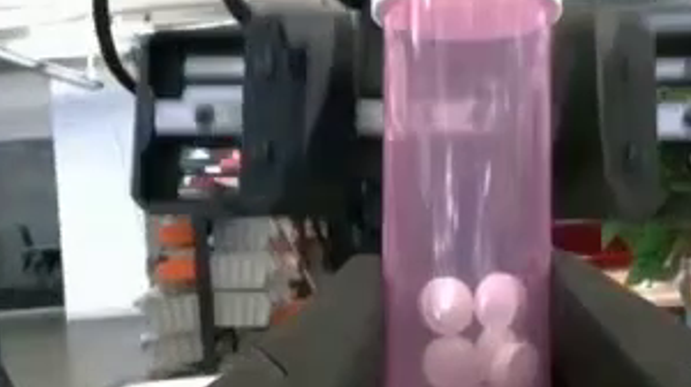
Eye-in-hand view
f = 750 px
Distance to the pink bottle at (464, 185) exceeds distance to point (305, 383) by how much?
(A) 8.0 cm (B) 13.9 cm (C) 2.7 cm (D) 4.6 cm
(C)
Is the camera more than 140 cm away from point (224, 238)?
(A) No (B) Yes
(B)
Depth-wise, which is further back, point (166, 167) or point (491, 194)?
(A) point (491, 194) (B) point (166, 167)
(B)
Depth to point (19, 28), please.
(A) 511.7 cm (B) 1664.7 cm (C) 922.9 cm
(A)
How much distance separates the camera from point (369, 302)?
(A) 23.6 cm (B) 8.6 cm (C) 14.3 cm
(B)
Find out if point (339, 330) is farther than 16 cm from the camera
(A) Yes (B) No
(B)
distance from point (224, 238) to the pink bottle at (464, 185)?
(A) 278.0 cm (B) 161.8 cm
(A)
